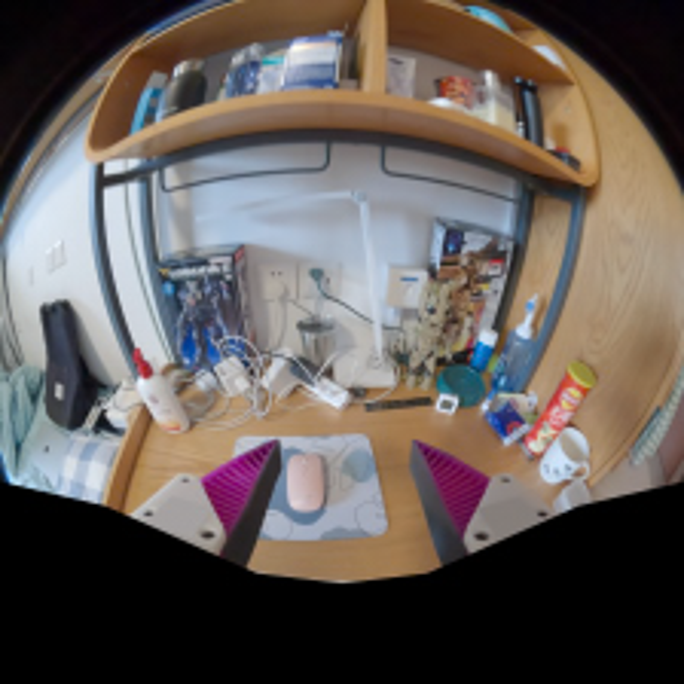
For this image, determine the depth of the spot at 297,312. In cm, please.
66.6 centimetres

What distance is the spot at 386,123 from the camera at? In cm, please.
28.8 centimetres

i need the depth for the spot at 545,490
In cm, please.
37.5 centimetres

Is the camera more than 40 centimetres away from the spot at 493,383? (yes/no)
yes

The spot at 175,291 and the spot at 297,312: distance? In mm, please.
310 millimetres

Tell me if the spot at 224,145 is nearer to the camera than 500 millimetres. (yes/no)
yes

